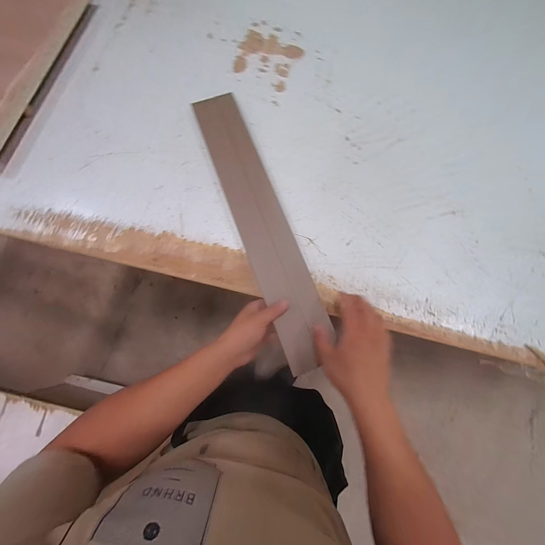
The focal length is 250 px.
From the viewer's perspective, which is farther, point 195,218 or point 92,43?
point 92,43

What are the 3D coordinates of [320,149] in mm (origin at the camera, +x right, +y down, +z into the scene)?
(95, -246, 492)

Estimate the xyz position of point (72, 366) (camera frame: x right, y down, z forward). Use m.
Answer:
(-0.970, 0.458, 1.198)

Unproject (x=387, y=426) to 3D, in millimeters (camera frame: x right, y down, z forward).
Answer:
(140, 188, 300)

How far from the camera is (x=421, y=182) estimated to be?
485mm

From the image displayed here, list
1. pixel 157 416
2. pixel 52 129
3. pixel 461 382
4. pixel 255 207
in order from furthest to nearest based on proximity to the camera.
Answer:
1. pixel 461 382
2. pixel 52 129
3. pixel 255 207
4. pixel 157 416

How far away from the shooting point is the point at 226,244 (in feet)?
1.461

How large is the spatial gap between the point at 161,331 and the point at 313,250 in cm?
107.4

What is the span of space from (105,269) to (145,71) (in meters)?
1.081

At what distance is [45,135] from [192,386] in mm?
595

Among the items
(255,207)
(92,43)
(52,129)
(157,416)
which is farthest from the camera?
(92,43)

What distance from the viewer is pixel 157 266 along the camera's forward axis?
0.433 m

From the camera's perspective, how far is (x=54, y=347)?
47.62 inches

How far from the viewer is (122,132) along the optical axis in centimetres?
51.6

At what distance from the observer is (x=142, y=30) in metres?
0.578

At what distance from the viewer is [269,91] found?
533mm

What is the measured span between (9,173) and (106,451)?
55.5 cm

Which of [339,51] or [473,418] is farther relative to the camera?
[473,418]

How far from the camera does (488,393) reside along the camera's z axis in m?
1.148

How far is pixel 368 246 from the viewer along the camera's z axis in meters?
0.447

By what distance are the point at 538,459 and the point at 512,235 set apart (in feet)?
4.603

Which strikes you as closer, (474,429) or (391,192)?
(391,192)

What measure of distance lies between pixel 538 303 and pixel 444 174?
0.924 feet
